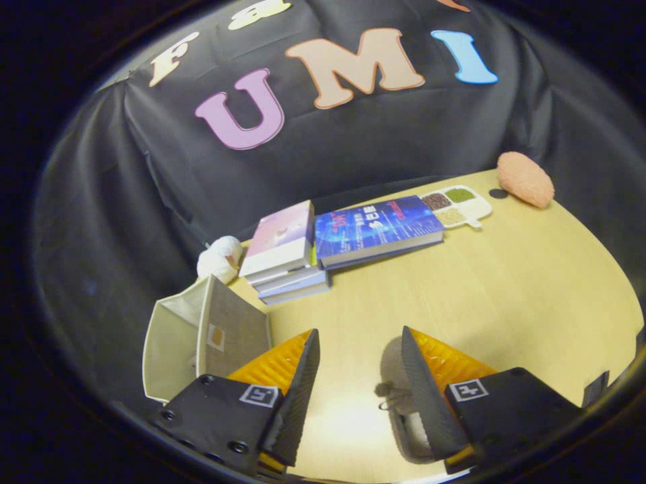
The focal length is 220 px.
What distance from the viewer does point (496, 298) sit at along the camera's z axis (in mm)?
272

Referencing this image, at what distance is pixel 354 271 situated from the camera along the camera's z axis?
18.14 inches

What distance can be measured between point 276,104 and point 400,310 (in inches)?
29.94

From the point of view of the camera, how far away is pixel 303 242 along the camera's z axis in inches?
17.87

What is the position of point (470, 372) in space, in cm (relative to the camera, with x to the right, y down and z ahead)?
(6.5, 6.9, 6.7)

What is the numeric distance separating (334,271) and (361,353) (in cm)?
22.2

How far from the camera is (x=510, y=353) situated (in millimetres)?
188

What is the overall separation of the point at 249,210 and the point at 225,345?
2.335 ft

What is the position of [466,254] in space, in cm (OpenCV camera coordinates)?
(28.3, 2.6, 37.2)

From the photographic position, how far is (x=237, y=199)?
2.781ft

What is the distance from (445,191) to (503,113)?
46.3cm

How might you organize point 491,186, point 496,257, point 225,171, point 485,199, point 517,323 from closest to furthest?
point 517,323 < point 496,257 < point 485,199 < point 491,186 < point 225,171

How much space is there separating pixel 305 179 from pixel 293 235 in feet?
1.25

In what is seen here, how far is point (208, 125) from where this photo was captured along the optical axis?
2.078ft

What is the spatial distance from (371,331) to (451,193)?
0.48 m

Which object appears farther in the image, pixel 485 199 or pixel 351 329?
pixel 485 199

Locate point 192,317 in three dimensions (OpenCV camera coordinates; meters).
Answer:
(-0.292, 0.179, 0.394)

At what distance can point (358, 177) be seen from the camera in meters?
0.76

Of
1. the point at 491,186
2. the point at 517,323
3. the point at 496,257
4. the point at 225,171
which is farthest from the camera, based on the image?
the point at 225,171

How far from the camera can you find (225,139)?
2.232ft

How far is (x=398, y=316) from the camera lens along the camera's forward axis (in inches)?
13.34

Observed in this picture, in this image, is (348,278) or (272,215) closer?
(348,278)
